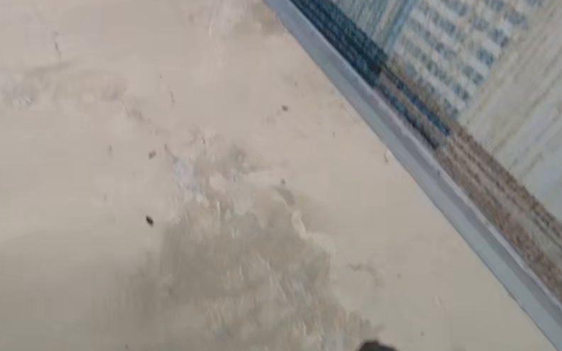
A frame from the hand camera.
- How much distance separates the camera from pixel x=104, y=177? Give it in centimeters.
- 23.6 centimeters
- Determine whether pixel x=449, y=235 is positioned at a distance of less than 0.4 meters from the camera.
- Yes
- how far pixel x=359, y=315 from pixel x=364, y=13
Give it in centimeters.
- 22.4 centimeters
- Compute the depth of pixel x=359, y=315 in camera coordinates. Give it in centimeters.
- 24.0 centimeters
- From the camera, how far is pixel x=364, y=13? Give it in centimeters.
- 38.3 centimeters
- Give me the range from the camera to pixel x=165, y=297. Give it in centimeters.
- 21.3 centimeters
